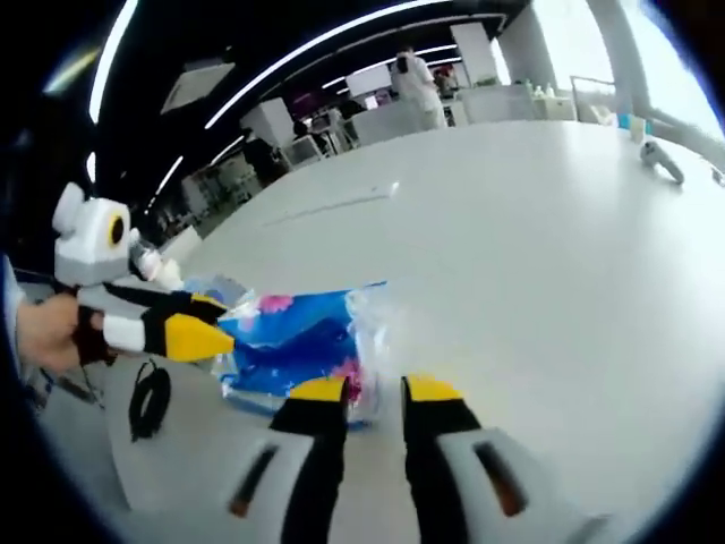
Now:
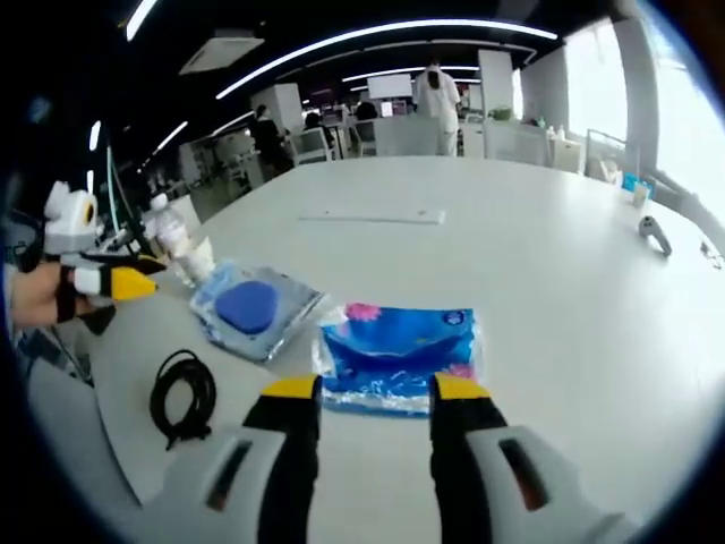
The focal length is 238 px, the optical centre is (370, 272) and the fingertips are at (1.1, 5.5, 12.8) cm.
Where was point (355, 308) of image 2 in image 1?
[267, 301]
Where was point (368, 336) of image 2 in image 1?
[270, 328]
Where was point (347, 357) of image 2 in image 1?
[245, 352]
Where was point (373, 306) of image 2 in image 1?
[286, 296]
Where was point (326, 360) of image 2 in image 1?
[227, 357]
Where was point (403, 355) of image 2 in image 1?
[280, 344]
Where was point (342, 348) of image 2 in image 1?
[239, 342]
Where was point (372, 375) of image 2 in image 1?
[267, 369]
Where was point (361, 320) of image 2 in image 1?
[270, 312]
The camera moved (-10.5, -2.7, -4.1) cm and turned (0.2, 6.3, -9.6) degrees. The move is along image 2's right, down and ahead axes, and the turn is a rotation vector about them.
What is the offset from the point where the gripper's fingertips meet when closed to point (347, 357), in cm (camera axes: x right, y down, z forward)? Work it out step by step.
In image 1: (245, 352)
Lens distortion: too large to triangulate
Estimated depth ≈ 18.8 cm
Right of the camera ≈ -2.0 cm
Down from the camera ≈ 7.1 cm
Offset = (right, down, depth) - fingertips = (-2.0, 7.1, 18.8) - (1.1, 5.5, 12.8) = (-3.1, 1.6, 6.0) cm
Between the fingers? no
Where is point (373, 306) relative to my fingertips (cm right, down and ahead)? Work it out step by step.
In image 1: (286, 296)
Lens distortion: small
Corrected for the turn = (286, 296) rotated by (-0.2, -6.3, 9.6) degrees = (252, 281)
Parallax in x = 252 - 373 = -121 px
Pixels from centre = 252 - 370 = -118 px
Depth = (focal length * move right - pixels from centre * move ahead) / parallax = (238 * (-10.5) - (-118) * (-4.1)) / (-121) = (-2499 - 483.8) / (-121) = -2982.8 / (-121) = 24.7 cm
Right of the camera = (x - centre x) * depth / focal length = (373 - 370) * 24.7 / 238 = 0.3 cm
Down from the camera = (y - centre y) * depth / focal length = (306 - 272) * 24.7 / 238 = 3.5 cm
Offset = (right, down, depth) - fingertips = (0.3, 3.5, 24.7) - (1.1, 5.5, 12.8) = (-0.8, -2.0, 11.9) cm
Between the fingers? no
